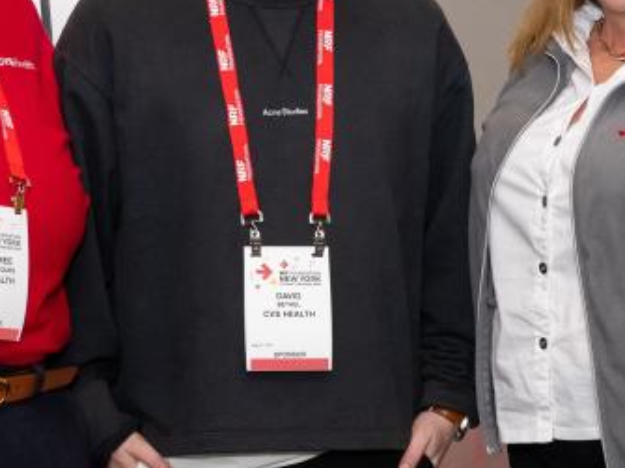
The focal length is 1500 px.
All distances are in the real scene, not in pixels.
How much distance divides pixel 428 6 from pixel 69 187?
60 centimetres

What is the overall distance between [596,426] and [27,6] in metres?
1.01

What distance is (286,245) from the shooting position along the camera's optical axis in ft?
6.76

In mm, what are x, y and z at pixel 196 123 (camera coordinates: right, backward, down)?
(-158, -2076, -152)

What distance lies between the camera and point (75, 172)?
207 centimetres

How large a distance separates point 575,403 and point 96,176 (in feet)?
2.39

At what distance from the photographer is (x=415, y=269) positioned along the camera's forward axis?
2.18 metres

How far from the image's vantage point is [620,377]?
192cm

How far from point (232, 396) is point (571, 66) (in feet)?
2.21

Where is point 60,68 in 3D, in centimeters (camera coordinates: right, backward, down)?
(-36, -216, -24)

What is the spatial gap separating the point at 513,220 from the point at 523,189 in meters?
0.05

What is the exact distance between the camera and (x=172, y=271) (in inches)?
82.3

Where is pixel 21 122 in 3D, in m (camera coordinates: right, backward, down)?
(-0.39, -2.05, -0.15)

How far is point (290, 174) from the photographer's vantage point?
2.08 meters

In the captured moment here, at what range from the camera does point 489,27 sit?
163 inches

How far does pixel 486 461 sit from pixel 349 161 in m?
0.87

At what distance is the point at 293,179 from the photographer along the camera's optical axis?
2077mm

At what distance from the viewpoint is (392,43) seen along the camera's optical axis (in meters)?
2.18
